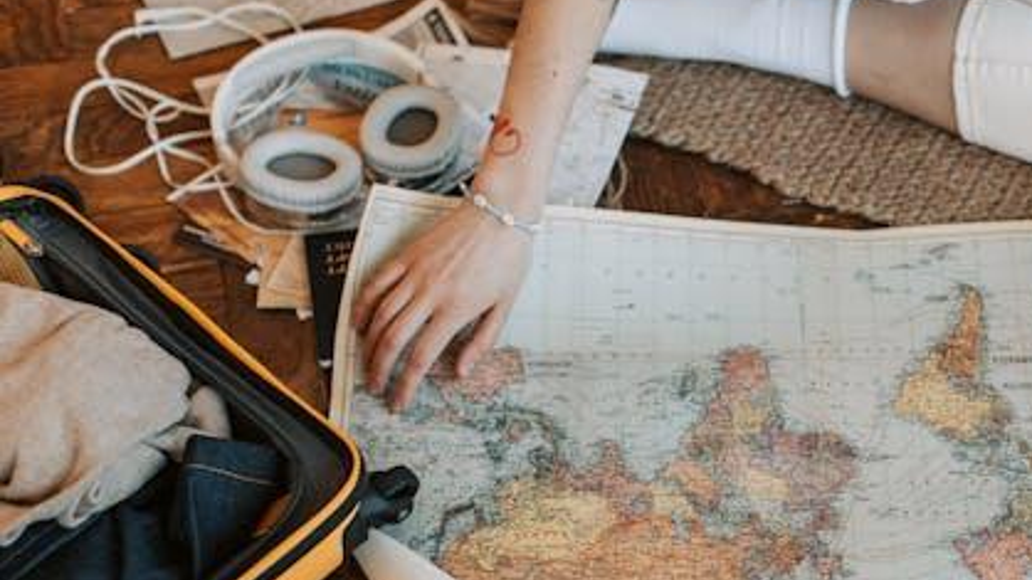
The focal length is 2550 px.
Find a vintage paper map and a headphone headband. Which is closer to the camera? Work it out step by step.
Vintage paper map: pixel (830, 524), depth ≈ 199.5 cm
Headphone headband: pixel (302, 62), depth ≈ 222.4 cm
Compare the depths: 199.5 < 222.4
Closer to the camera: vintage paper map
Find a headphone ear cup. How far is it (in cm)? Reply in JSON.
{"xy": [302, 171], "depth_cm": 216.1}
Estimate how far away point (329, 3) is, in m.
2.344
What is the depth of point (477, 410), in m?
2.027
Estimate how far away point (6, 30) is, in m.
2.333
